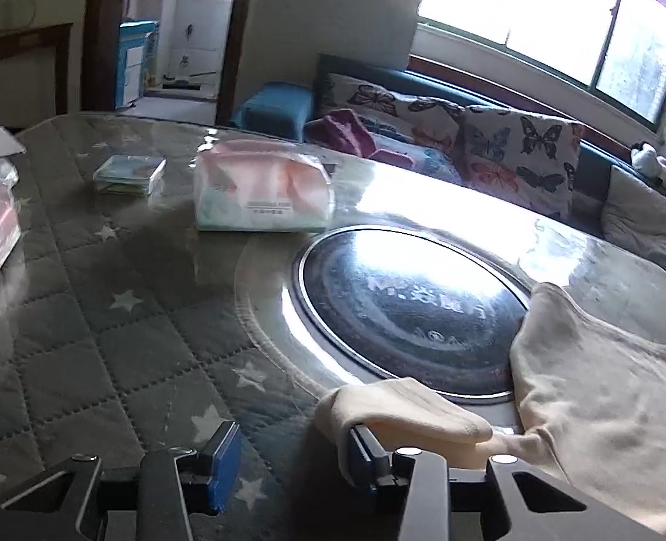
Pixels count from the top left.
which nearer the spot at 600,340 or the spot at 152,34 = the spot at 600,340
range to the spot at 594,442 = 10.2 inches
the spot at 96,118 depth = 23.5 inches
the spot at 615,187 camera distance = 75.2 inches
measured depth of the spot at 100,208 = 14.5 inches
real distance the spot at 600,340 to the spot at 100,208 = 20.1 inches
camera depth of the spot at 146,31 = 104.3 inches
